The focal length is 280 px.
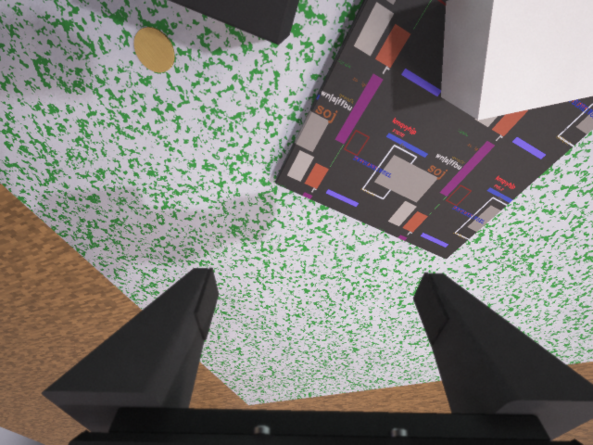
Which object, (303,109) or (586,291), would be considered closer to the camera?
(303,109)

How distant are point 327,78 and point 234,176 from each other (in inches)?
3.97

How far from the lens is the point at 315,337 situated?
1.169ft

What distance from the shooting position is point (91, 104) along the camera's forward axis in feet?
0.647

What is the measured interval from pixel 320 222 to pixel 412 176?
8.4 centimetres

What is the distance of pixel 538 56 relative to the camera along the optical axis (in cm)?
12.0

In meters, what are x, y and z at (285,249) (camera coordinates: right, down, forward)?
(-0.010, 0.026, 0.270)

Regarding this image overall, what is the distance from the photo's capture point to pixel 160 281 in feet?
0.999

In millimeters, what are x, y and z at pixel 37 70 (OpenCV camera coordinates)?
(-171, -100, 186)

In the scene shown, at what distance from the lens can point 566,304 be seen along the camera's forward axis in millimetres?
300

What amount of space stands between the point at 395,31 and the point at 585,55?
8.5 centimetres

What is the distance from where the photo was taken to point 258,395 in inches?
18.14

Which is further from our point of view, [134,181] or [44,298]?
[44,298]

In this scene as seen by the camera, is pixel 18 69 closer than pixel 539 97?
No

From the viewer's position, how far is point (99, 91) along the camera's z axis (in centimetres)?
19.2

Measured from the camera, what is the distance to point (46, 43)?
0.176 m

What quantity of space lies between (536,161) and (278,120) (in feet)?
0.603
